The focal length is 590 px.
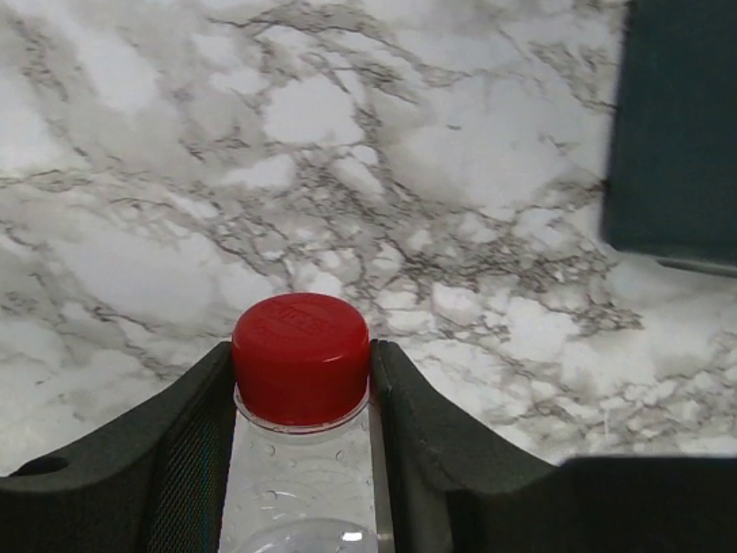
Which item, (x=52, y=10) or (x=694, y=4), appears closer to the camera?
(x=52, y=10)

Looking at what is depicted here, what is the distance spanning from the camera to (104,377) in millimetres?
289

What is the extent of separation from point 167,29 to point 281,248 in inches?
4.94

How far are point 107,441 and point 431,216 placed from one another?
0.970ft

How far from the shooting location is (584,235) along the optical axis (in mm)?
415

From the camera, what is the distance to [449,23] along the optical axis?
35.6 centimetres

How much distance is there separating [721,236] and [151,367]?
318 millimetres

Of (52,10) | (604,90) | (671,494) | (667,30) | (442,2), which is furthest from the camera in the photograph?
(604,90)

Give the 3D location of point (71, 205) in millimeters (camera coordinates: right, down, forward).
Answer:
(-144, -34, 275)

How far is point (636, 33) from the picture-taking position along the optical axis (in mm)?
406

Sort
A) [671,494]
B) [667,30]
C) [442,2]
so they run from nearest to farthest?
[671,494]
[442,2]
[667,30]

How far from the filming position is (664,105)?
1.243ft

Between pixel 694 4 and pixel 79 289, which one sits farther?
pixel 694 4

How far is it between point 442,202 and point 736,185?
15.9cm

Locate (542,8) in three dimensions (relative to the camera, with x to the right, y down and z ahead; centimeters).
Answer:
(11.1, -17.2, 38.4)

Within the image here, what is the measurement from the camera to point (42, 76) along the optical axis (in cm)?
26.6

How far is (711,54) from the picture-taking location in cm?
35.2

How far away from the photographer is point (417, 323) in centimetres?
36.4

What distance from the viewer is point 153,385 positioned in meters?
0.299

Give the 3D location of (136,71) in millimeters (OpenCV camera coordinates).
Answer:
(-115, -102, 284)

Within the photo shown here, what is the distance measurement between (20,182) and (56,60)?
0.197 feet

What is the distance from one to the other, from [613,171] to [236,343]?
0.356 m

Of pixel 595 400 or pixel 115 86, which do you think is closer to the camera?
pixel 115 86
